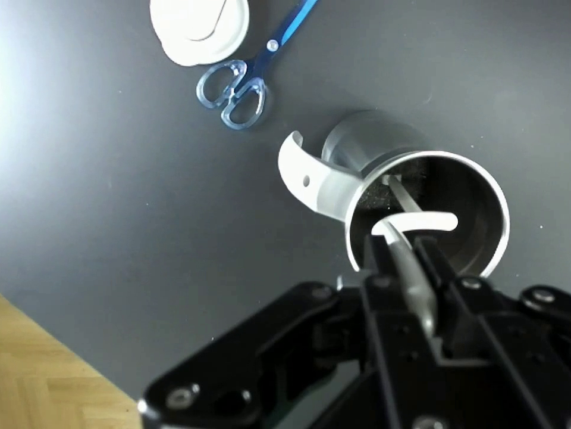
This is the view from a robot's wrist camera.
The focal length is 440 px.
how far away is the brush at 411,274 from the camera in this shot
[m] No need to be exact.
Answer:
0.14 metres
Has the surface at 63,276 got more than 0.32 metres of space between it and the camera?
Answer:
yes
What's the camera depth reading for the surface at 280,128? [m] No need to be exact.
Answer:
0.44 metres
I'd like to know the distance between the surface at 309,288 and the brush at 411,274. [m] No need to be exact.
Answer:
0.04 metres
What's the range from the camera to the surface at 309,288? [m] No need to be exact.
Answer:
0.12 metres
distance from camera to the surface at 302,314? [m] No need to be exact.
Answer:
0.11 metres
